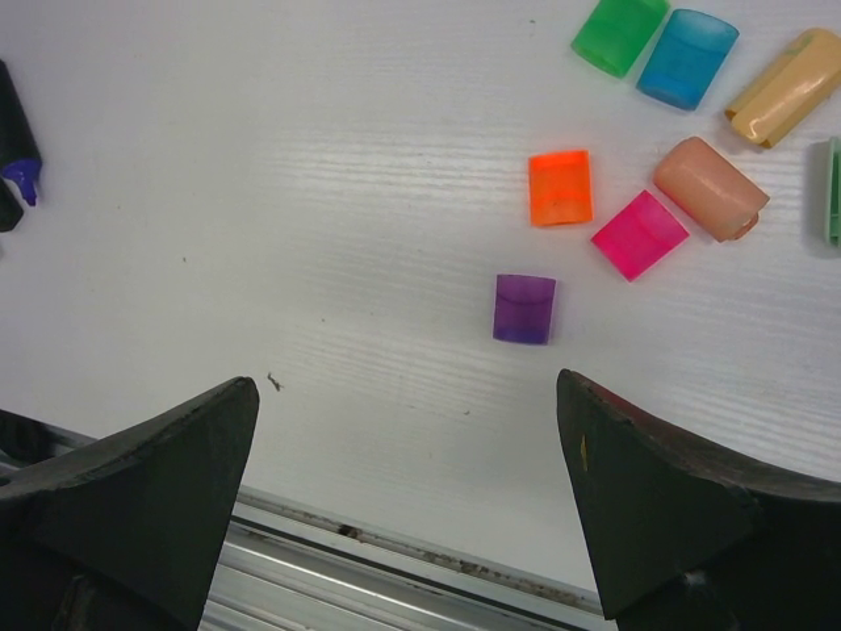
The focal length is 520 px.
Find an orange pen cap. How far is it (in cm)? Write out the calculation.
Position in the image: (559, 176)
Edges: (557, 153), (562, 224)
Apparent size = sqrt((562 - 557)^2 + (224 - 153)^2) = 71 px
True size ≈ 3.0 cm
Distance = focal length * true size / apparent size = 520 * 3.0 / 71 = 22.0 cm
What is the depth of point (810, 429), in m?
0.214
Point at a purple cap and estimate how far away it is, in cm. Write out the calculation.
Position in the image: (523, 296)
Edges: (521, 343), (526, 276)
Apparent size = sqrt((526 - 521)^2 + (343 - 276)^2) = 67 px
True size ≈ 3.1 cm
Distance = focal length * true size / apparent size = 520 * 3.1 / 67 = 24.1 cm
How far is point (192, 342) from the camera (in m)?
0.315
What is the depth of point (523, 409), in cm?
25.3
